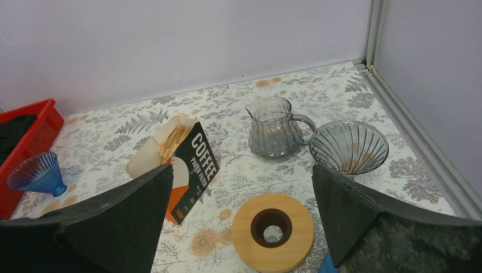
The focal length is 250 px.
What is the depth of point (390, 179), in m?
0.401
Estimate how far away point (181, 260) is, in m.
0.378
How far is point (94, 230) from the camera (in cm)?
7.3
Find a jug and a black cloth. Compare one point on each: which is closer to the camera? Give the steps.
Jug: at (275, 141), depth ≈ 45.0 cm
Black cloth: at (14, 128), depth ≈ 65.4 cm
Depths: 45.0 < 65.4
Closer to the camera: jug
